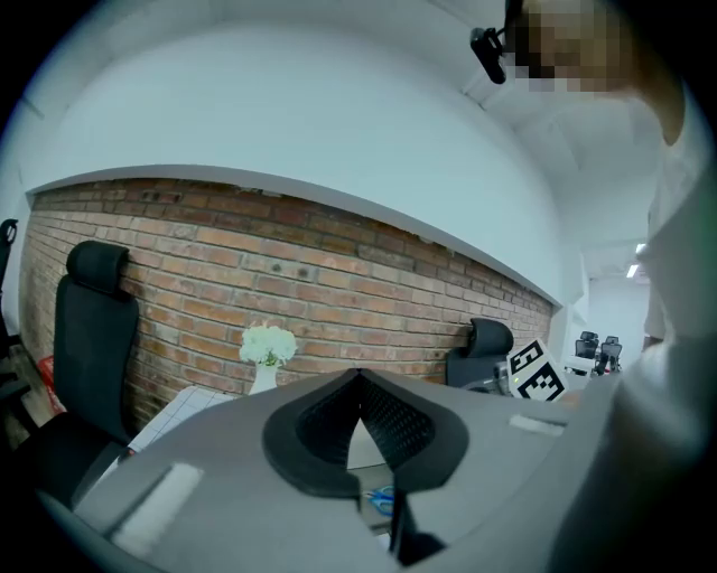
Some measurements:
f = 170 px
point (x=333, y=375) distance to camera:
97 millimeters.
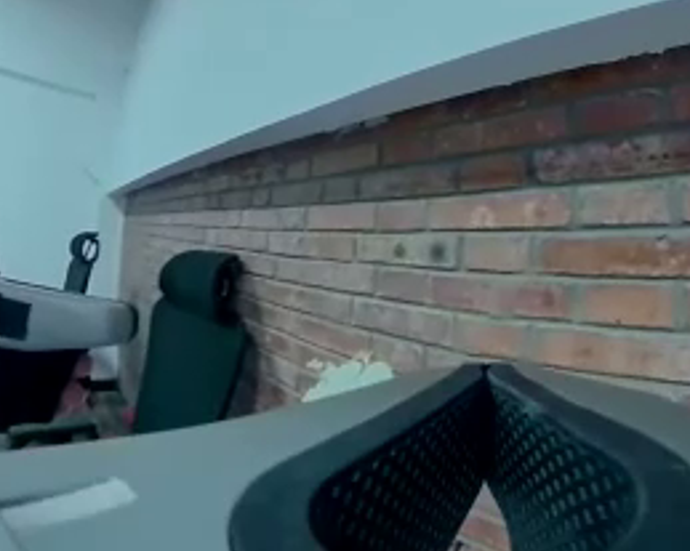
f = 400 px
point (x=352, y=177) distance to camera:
771 millimeters.
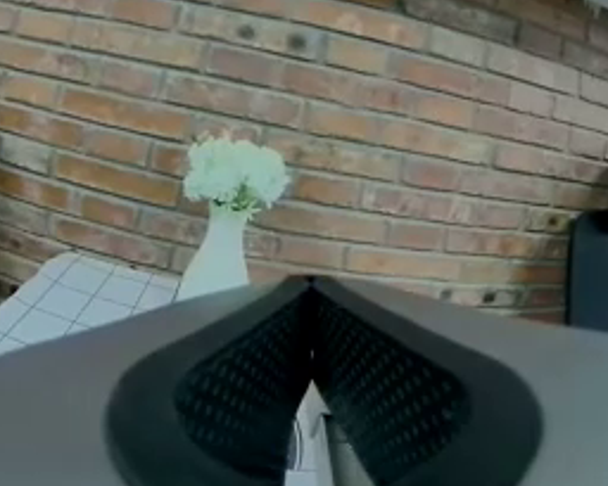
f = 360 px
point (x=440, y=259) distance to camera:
694 millimeters.
